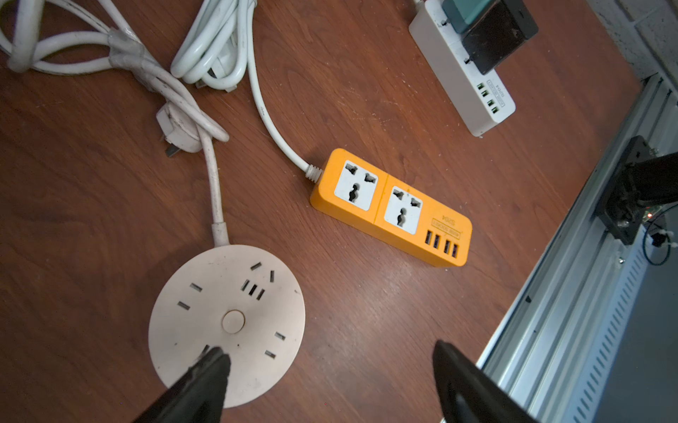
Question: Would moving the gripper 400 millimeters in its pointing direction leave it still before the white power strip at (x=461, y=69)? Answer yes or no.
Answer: no

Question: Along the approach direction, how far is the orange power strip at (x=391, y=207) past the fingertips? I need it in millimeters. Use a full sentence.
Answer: The axial distance from the jaws to the orange power strip at (x=391, y=207) is 130 millimeters.

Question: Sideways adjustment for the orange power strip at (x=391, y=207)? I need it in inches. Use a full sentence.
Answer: For the fingers to line up with the orange power strip at (x=391, y=207), the hand should shift 2.0 inches to the right.

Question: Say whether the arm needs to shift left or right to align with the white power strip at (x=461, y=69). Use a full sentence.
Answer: With the gripper as reference, the white power strip at (x=461, y=69) sits to the right.

